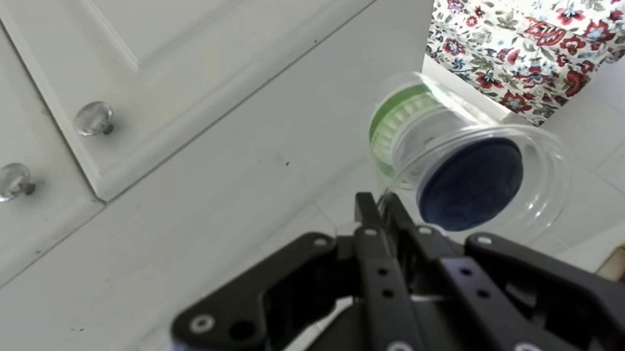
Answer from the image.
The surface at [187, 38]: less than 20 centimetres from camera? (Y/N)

N

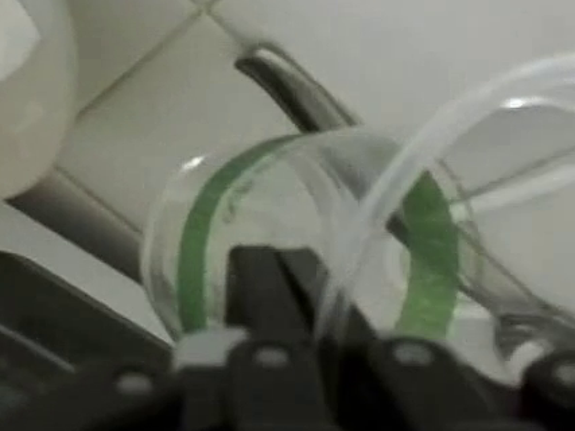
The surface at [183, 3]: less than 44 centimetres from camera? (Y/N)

Y

